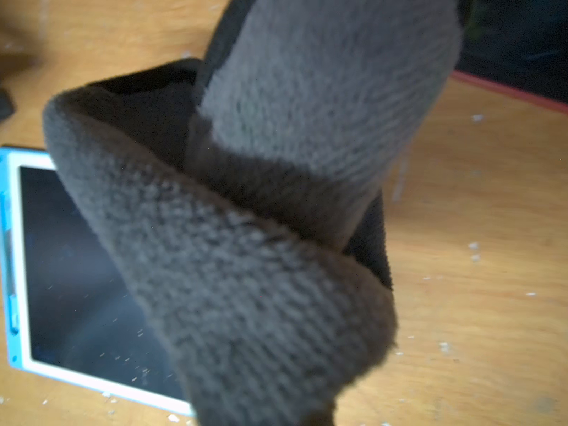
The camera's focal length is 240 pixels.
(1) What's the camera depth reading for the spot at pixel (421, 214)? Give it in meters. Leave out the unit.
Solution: 0.159
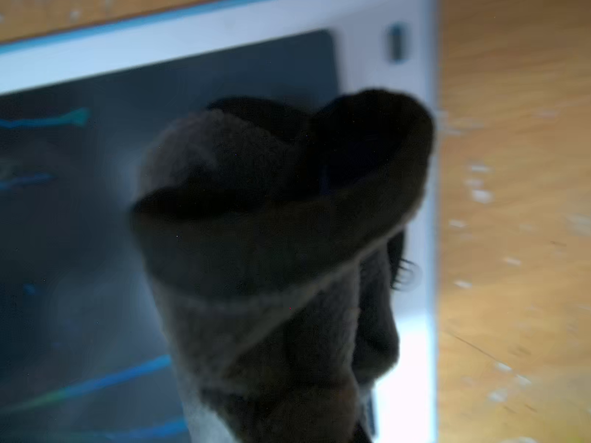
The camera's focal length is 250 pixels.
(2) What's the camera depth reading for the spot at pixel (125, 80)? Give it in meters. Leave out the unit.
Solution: 0.078
